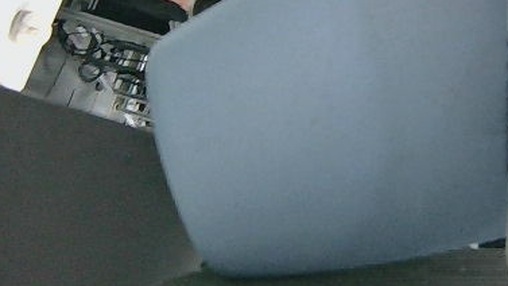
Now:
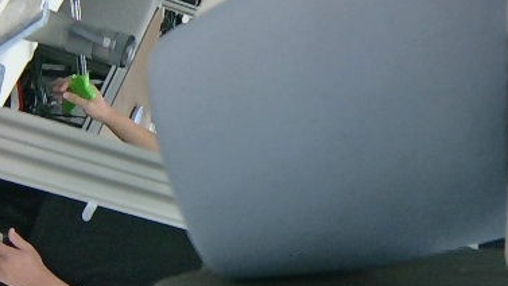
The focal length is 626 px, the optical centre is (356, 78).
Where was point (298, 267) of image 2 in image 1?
moved
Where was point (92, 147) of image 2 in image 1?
out of view
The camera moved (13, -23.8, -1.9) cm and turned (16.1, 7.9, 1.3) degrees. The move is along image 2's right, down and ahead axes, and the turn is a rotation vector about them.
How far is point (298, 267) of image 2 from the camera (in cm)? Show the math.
Same point in image 1: it moved, so can't triangulate
Estimated depth ≈ 11.3 cm
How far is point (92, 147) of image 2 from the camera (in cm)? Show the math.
Same point in image 1: out of view, so can't triangulate
Estimated depth ≈ 62.7 cm
